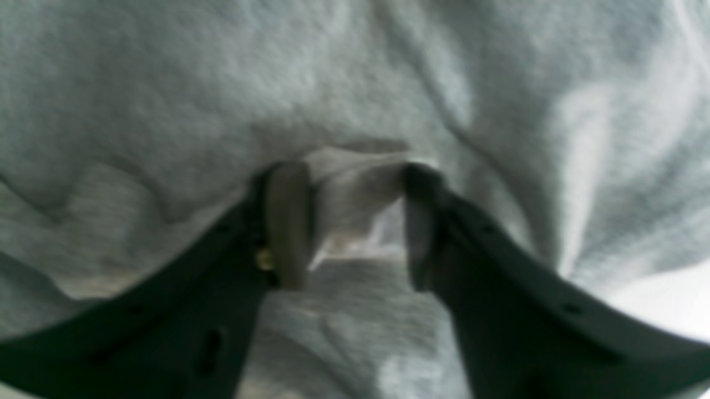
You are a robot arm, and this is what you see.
the surface at 184,178 depth (from camera): 0.12 m.
camera-to-surface at 591,23 distance: 0.12 m.
the surface at 545,64 depth: 0.11 m.
